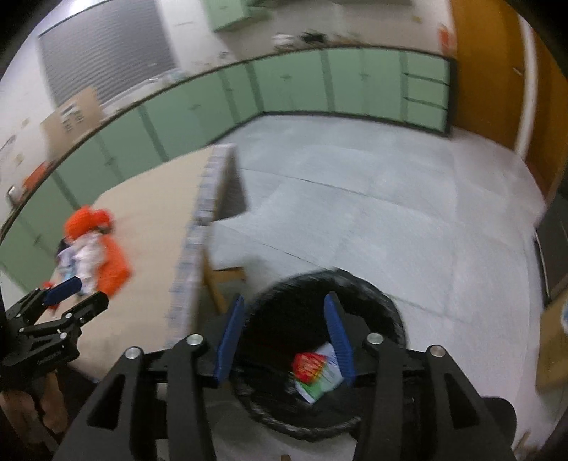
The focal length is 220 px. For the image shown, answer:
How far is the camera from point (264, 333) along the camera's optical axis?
0.488 metres

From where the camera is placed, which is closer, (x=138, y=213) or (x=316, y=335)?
(x=138, y=213)

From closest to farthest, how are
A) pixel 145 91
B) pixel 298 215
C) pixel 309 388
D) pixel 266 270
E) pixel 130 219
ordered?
pixel 130 219 → pixel 309 388 → pixel 266 270 → pixel 298 215 → pixel 145 91

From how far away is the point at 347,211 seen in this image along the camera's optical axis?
1015mm

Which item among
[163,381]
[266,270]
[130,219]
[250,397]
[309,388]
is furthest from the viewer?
[266,270]

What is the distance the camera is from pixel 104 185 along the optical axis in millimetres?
1258

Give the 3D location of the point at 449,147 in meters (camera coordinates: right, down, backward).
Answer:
(1.371, -0.778, -1.292)

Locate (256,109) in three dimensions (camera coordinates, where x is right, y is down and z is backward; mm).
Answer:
(-342, -1620, -2299)

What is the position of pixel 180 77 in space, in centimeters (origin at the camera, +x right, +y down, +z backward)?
(-118.6, -189.0, -175.9)

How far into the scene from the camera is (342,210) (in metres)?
1.026

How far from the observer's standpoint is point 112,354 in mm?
192

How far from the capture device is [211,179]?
1.306ft

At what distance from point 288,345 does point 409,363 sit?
0.547 meters

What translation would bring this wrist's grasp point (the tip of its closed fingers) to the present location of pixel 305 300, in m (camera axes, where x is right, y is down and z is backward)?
(0.051, 0.105, -0.376)

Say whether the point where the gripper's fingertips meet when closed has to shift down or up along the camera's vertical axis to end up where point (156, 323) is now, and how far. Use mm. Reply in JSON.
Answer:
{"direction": "down", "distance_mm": 61}

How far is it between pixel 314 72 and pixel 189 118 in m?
1.290

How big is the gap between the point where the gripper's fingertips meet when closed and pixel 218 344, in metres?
0.058

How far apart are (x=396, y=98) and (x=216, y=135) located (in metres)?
1.797

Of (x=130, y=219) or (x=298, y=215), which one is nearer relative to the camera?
(x=130, y=219)

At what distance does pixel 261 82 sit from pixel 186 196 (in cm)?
241.8

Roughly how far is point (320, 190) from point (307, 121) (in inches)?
49.37

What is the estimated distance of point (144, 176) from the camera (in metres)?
0.549

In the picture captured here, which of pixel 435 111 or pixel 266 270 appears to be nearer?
pixel 266 270

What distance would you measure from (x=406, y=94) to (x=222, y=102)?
1.797 m

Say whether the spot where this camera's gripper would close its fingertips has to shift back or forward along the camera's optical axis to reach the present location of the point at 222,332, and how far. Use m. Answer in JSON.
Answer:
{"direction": "back", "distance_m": 0.044}

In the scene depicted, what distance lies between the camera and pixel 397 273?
748 mm

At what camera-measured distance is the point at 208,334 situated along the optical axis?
83 mm
